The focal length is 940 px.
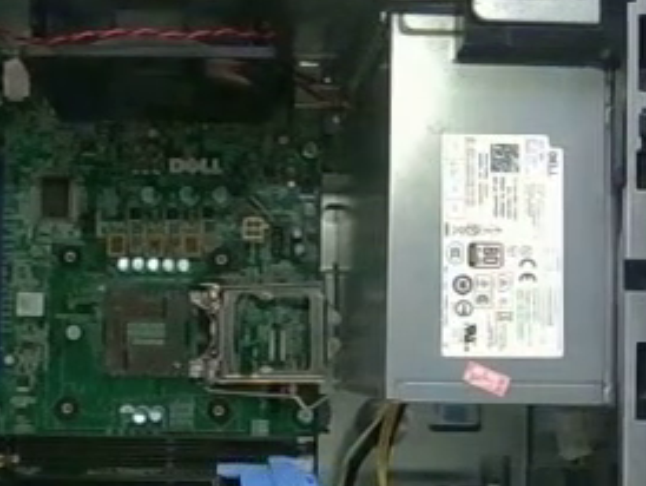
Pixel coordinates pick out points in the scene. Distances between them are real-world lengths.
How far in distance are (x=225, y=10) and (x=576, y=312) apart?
6.34 inches

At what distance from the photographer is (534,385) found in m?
0.33

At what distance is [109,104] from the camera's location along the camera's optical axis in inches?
15.19

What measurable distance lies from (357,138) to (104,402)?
175 mm

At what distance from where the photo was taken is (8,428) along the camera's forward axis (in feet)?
1.45

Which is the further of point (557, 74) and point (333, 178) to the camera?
point (333, 178)

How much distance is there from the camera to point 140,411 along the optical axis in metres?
0.45

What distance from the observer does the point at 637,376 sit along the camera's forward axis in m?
0.33

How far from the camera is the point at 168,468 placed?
44.2 centimetres

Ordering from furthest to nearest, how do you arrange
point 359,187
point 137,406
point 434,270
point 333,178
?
point 333,178, point 137,406, point 359,187, point 434,270

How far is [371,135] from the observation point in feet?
1.25

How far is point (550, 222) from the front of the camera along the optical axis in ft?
1.10

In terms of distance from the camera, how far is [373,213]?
0.37m

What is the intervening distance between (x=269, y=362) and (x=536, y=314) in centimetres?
16.4

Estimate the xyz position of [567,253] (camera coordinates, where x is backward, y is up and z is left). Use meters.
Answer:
(-0.336, -0.004, -0.084)

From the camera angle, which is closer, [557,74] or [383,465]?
[557,74]

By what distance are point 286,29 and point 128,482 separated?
22.6 cm

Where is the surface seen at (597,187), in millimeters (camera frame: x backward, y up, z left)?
(-339, 19, -95)

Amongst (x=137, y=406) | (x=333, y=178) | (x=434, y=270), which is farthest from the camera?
(x=333, y=178)

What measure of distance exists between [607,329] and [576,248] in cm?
3.0

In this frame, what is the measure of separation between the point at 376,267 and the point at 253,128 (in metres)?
0.15

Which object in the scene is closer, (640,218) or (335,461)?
(640,218)

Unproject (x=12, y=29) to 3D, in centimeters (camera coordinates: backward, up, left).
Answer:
(-33.7, 7.7, 11.2)
